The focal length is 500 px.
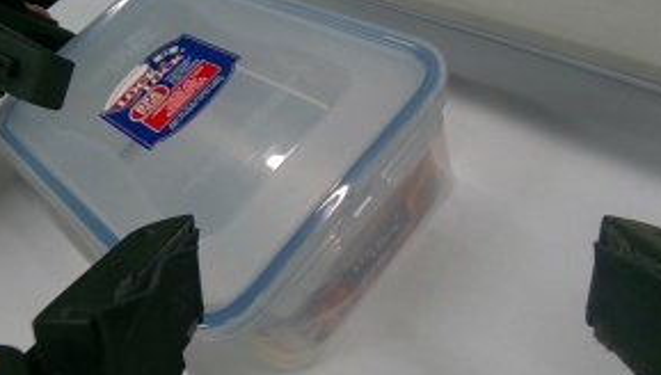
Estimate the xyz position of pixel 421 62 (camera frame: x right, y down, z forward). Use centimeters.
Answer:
(3.1, -4.1, 16.7)

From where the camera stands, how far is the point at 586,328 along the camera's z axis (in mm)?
163

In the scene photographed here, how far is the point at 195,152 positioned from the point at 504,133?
0.130 meters

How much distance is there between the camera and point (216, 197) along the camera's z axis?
0.535 feet

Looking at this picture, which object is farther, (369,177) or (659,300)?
(369,177)

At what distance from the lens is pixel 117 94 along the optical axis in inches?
8.28

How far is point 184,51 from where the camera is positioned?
0.212 m

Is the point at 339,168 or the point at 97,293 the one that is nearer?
the point at 97,293

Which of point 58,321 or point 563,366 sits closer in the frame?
point 58,321

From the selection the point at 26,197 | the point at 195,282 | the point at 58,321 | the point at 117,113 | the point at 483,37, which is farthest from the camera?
the point at 26,197

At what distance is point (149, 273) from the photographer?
0.076m

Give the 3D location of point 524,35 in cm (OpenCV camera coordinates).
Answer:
(9.0, -7.0, 23.0)

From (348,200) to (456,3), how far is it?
15.9 cm

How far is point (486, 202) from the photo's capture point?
20.0cm

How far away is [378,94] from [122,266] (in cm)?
10.9

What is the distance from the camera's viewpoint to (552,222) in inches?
7.35

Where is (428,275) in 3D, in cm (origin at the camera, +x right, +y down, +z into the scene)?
(3.9, 3.5, 19.1)

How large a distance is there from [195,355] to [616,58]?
217mm

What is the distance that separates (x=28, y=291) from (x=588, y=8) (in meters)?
0.310

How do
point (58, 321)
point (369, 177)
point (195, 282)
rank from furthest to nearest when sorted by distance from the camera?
point (369, 177), point (195, 282), point (58, 321)

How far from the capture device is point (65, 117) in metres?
0.216

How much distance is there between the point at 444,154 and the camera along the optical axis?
21.6 cm
